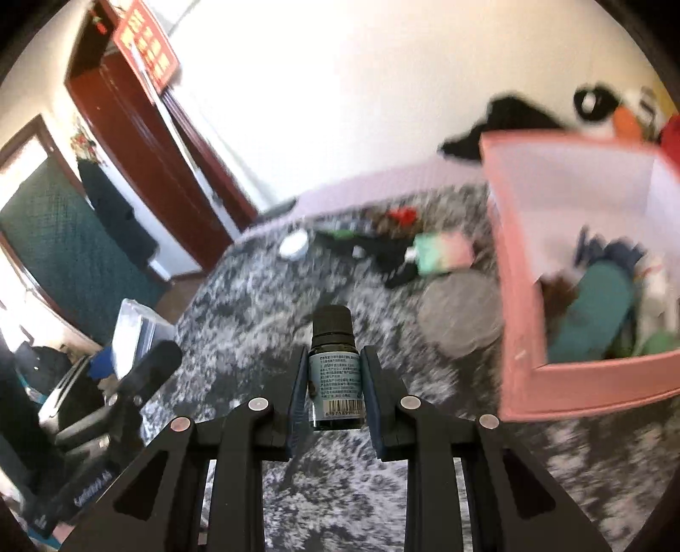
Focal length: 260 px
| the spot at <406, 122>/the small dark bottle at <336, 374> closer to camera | small dark bottle at <336, 374> |
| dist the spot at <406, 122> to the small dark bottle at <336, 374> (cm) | 70.6 |
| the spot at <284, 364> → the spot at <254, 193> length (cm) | 87.9 |
